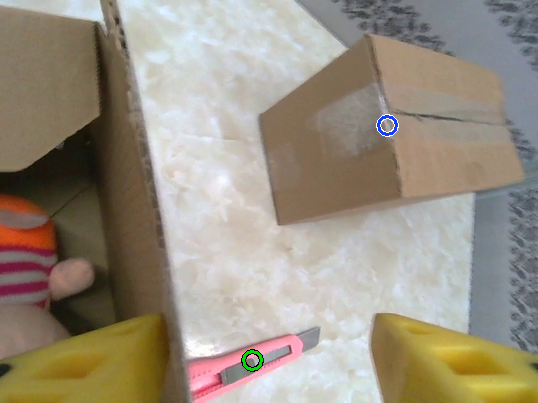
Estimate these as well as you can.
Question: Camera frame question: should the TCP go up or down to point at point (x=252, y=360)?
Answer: Down.

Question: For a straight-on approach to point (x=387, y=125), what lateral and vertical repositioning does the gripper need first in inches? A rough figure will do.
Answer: 4 inches right, then 1 inch up.

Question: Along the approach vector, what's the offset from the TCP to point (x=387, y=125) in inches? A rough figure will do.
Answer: 7 inches.

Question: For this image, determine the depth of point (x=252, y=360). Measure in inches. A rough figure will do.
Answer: 12 inches.

